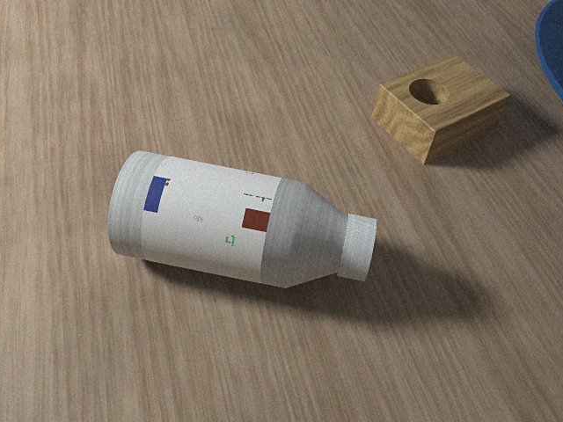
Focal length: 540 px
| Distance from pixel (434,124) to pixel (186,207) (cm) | 16 |
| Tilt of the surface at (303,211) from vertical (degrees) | 61 |
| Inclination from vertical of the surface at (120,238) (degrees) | 11 |
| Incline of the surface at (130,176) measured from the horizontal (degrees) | 10 |
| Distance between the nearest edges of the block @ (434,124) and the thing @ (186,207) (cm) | 8 |
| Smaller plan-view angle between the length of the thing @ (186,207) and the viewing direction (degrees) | 82 |
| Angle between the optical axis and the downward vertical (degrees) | 40 |
